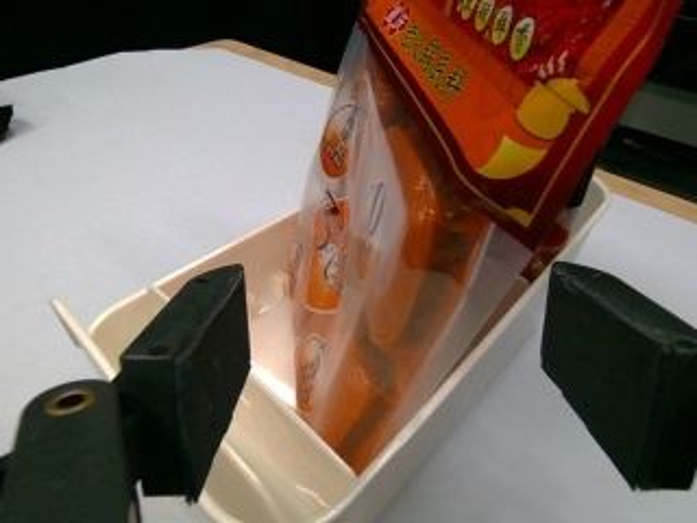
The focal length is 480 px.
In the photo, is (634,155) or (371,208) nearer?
(371,208)

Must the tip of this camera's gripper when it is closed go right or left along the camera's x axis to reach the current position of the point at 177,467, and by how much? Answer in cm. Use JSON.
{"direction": "left", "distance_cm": 3.6}

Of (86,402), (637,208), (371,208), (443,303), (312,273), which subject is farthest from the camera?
(637,208)

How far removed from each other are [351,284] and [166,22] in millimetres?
1408

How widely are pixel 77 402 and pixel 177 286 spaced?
172 millimetres

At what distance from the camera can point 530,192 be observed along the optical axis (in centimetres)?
9.6

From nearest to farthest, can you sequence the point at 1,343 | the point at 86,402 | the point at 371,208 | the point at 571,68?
the point at 86,402 < the point at 571,68 < the point at 371,208 < the point at 1,343

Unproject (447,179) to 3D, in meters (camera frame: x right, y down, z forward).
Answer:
(0.025, -0.020, 0.118)

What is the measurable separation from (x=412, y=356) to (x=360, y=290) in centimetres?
3.1

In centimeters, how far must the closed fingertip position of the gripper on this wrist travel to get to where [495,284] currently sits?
2.4

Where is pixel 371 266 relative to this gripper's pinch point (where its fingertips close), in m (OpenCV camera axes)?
(-0.003, -0.005, 0.041)

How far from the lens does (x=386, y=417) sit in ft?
0.51

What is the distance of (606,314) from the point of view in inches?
3.06

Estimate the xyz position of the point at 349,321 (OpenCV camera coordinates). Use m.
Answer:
(0.001, 0.021, 0.169)

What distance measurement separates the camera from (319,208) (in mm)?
225

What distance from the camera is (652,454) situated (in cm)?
7.0

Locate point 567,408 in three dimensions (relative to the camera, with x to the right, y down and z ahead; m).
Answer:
(0.114, 0.077, 0.244)

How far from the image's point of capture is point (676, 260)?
1.121 ft

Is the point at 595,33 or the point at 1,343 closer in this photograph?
the point at 595,33

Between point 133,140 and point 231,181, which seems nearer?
point 231,181

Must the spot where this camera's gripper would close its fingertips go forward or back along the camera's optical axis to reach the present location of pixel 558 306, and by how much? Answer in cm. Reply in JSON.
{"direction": "back", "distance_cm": 2.1}

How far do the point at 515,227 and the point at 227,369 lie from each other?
6.6 centimetres

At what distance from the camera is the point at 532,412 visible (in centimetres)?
24.2

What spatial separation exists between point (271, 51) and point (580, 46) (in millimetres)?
1588

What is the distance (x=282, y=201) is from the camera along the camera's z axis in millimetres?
375

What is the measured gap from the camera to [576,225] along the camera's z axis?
0.23 metres
